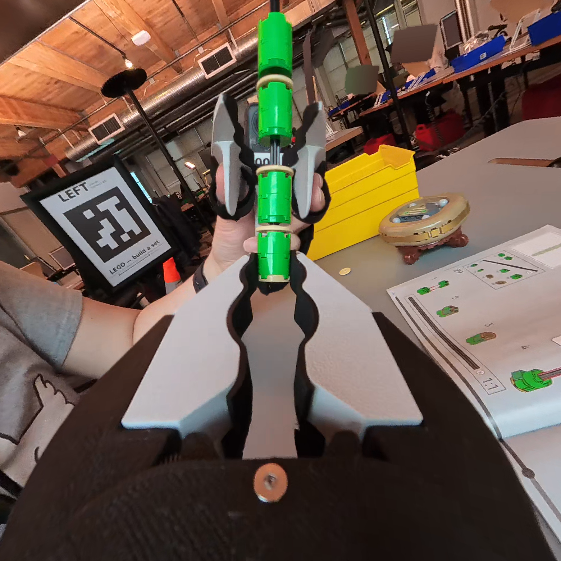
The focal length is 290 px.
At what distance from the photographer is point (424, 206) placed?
36.6 centimetres

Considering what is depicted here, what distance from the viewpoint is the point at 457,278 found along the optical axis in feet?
1.01

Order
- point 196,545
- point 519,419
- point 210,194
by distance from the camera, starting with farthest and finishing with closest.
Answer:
point 210,194 > point 519,419 > point 196,545

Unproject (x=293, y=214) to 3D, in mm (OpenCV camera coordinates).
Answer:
(10, -51, 222)

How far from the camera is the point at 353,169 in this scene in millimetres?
621

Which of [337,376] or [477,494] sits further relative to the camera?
[337,376]

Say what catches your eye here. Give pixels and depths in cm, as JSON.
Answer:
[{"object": "open instruction booklet", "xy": [528, 329], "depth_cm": 21.2}, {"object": "black axle", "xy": [276, 154], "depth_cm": 13.3}, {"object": "grey table", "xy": [528, 174], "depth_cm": 42.9}, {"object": "yellow bin", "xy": [363, 194], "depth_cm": 45.1}]

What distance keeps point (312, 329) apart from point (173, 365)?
4.2 centimetres

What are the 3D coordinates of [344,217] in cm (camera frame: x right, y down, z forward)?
(10.2, -10.4, 47.2)

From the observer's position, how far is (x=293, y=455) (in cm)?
22.2

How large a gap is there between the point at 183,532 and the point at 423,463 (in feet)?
0.15

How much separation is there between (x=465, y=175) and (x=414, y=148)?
3863mm

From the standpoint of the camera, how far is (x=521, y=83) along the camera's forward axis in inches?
118.66

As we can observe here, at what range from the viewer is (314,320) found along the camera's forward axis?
0.09 meters

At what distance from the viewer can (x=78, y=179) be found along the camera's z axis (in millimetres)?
723

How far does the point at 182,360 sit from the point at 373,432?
1.97 inches

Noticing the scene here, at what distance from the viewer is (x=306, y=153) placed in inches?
7.74

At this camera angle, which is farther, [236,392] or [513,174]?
[513,174]
